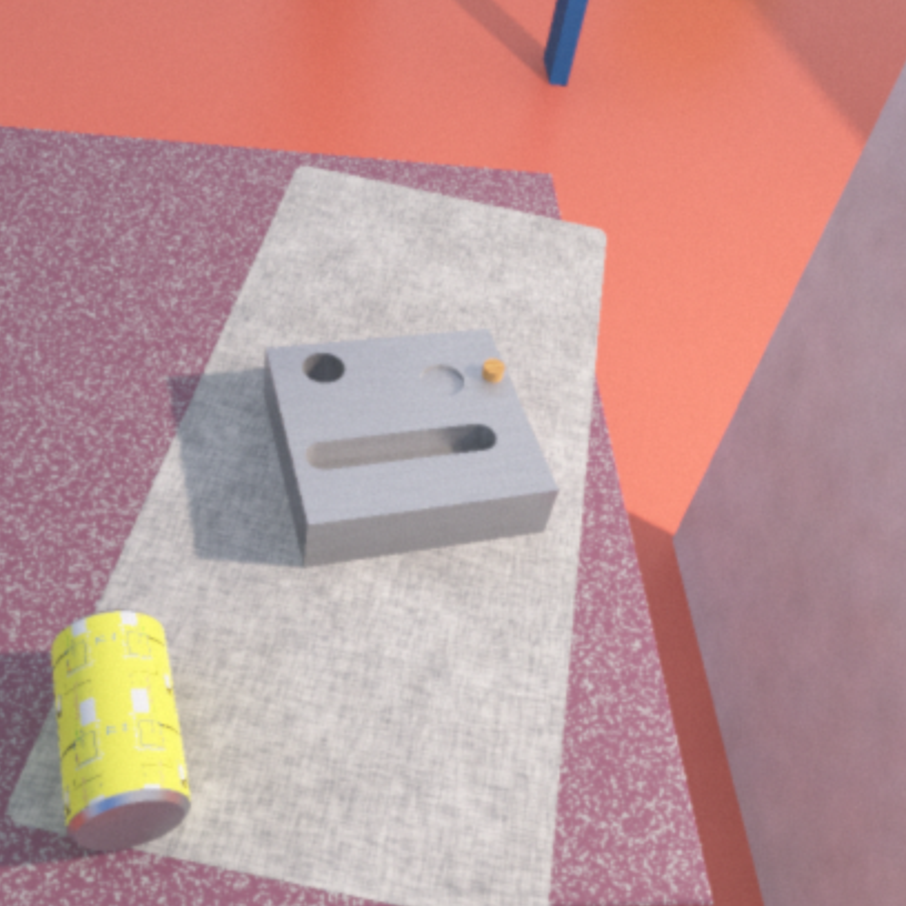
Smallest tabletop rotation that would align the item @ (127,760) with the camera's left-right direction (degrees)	72
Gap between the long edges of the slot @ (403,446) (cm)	2.7
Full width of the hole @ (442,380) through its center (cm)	3.4
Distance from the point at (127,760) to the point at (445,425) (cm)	33.2
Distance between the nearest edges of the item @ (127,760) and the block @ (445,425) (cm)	11.4
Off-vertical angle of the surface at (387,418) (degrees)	90
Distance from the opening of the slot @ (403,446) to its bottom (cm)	2.3
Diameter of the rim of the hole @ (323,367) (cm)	3.3
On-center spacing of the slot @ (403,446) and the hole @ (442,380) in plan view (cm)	7.7
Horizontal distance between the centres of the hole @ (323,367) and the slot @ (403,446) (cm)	9.6
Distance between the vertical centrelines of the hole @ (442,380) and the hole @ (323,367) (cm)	9.2
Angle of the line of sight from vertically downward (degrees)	42
